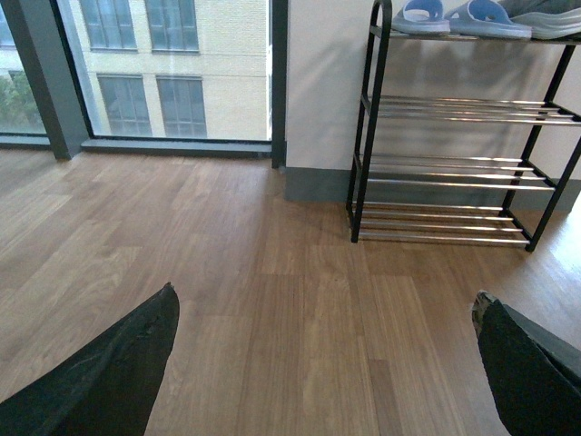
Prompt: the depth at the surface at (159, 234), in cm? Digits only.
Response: 103.5

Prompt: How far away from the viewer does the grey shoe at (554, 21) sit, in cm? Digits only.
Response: 69.7

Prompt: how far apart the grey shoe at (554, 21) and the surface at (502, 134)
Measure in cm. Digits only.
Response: 40.2

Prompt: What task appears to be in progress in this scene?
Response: No definite task is evident, as the gripper is open and holds nothing, although it may be about to handle the footwear on the rack.

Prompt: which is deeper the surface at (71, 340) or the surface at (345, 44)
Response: surface at (345, 44)

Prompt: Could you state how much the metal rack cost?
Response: The price of the rack cannot be determined from the photo.

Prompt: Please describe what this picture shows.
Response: The picture shows a room with a wood-look floor, a large window facing a building, and a black-framed metal rack with blue and grey footwear on its top shelf, with two dark gripper fingers in the foreground.

